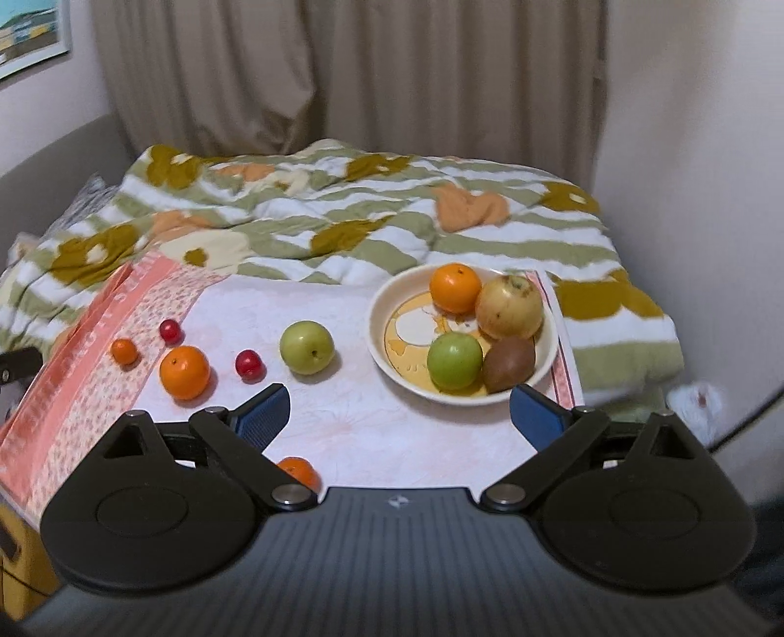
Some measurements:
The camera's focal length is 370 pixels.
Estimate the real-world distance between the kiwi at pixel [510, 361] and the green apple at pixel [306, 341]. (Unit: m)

0.189 metres

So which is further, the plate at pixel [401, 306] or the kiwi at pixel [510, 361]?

the plate

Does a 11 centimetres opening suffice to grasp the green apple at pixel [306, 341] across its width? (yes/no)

yes

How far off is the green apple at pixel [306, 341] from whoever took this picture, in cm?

34.1 centimetres

